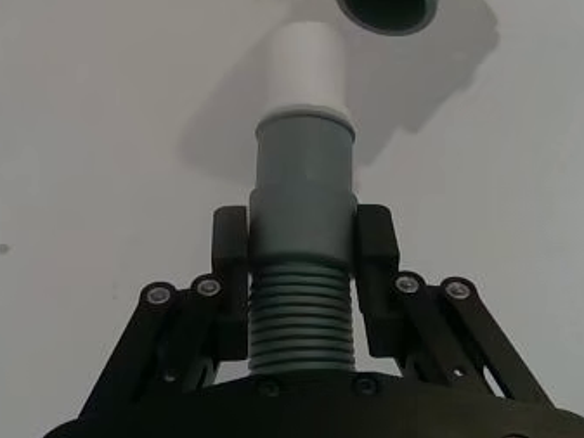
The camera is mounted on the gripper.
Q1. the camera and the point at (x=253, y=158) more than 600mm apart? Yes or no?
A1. No.

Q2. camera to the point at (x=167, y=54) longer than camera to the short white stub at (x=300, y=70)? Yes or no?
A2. Yes.

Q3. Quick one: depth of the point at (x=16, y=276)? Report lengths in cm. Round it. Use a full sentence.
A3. Along the camera's viewing axis, the point at (x=16, y=276) is 31cm out.

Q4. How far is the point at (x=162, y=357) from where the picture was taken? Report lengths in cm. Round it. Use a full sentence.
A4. The point at (x=162, y=357) has a depth from the camera of 14cm.

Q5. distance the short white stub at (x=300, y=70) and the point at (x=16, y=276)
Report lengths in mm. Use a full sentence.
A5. A string stretched from the short white stub at (x=300, y=70) to the point at (x=16, y=276) would measure 191mm.

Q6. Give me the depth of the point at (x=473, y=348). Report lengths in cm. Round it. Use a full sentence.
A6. The point at (x=473, y=348) has a depth from the camera of 14cm.

